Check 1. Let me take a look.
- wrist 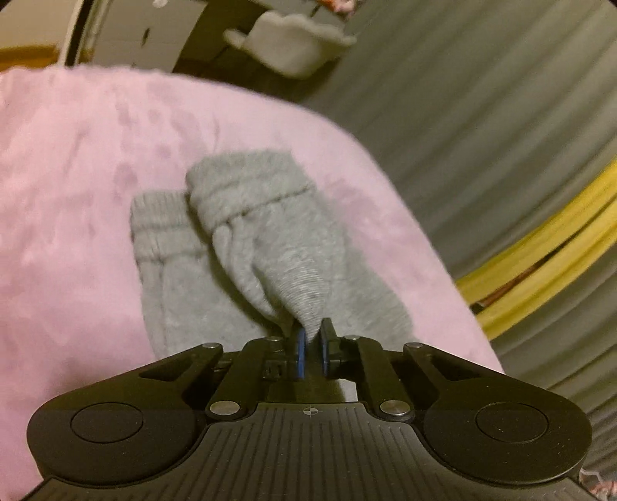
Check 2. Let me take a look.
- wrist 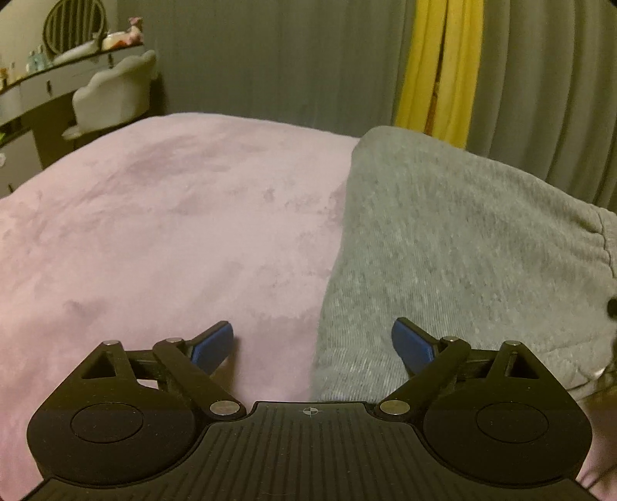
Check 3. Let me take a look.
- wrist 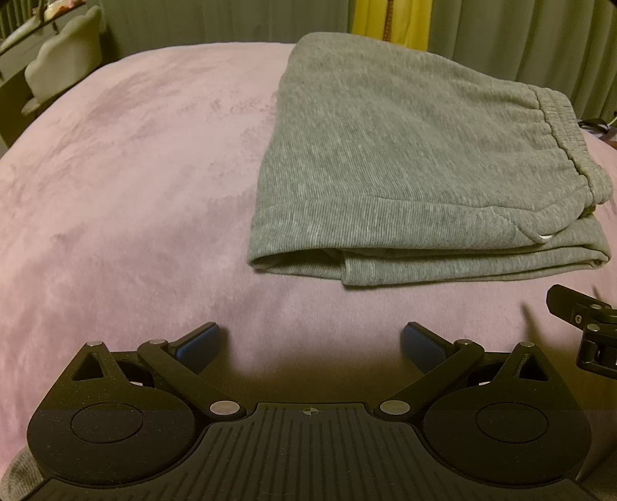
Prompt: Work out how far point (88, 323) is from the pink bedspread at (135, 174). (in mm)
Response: About 140 millimeters

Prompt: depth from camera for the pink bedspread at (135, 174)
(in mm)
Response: About 218 millimeters

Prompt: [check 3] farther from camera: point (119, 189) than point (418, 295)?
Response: Yep

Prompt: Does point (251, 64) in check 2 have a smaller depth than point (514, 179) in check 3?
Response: Nope

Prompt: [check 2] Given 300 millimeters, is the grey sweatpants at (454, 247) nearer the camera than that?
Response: Yep

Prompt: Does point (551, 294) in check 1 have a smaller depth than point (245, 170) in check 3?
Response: Nope

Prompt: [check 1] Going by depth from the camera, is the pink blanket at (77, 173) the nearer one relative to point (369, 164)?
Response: Yep

